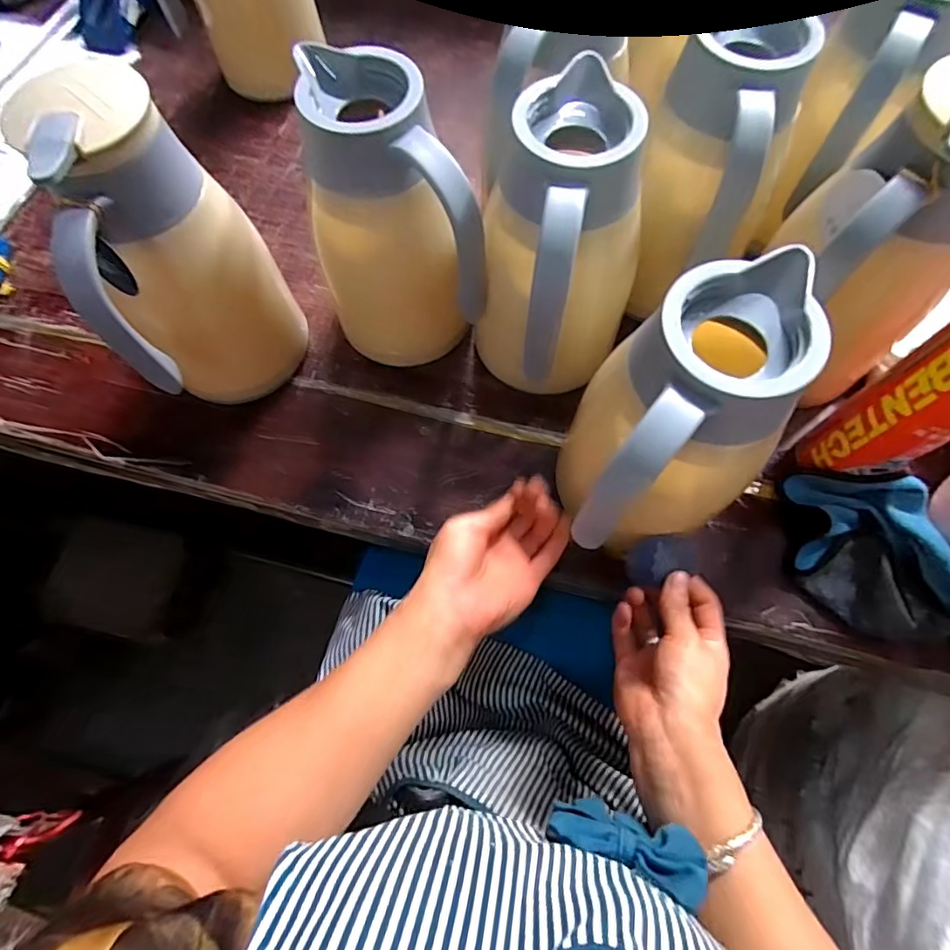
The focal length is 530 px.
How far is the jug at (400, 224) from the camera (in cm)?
45.3
